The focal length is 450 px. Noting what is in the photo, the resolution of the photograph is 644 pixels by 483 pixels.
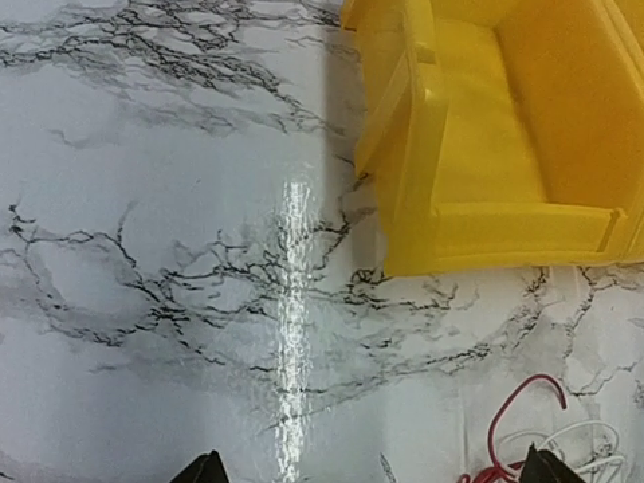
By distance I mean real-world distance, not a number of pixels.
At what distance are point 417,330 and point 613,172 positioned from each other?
115mm

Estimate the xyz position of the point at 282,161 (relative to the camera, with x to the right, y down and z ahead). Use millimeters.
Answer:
(-18, -35, 197)

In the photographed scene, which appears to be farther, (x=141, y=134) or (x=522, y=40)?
(x=522, y=40)

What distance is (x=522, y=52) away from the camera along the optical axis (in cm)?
23.5

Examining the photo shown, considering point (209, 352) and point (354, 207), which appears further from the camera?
point (354, 207)

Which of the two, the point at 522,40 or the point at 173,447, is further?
the point at 522,40

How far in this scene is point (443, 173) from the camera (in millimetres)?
208

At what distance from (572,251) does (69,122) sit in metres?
0.23

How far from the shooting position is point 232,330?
0.550 feet

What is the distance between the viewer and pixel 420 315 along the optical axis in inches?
7.28

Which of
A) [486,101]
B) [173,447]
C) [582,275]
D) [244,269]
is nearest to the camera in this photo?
[173,447]

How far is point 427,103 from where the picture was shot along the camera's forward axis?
0.417 ft

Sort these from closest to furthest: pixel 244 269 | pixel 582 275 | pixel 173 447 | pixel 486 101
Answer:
pixel 173 447 < pixel 244 269 < pixel 582 275 < pixel 486 101

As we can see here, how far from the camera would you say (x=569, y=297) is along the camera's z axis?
20.5cm

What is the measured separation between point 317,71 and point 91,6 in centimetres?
13.4

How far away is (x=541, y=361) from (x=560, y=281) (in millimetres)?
45

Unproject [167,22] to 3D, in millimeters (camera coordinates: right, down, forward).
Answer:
(-84, -114, 211)

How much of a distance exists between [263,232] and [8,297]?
0.11 meters

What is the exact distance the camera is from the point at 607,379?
19.3 centimetres

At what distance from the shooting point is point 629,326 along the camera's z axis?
0.680 ft

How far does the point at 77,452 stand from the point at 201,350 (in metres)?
0.06

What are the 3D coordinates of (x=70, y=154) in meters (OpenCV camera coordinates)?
(-0.111, -0.037, 0.177)

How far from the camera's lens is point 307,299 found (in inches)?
7.01
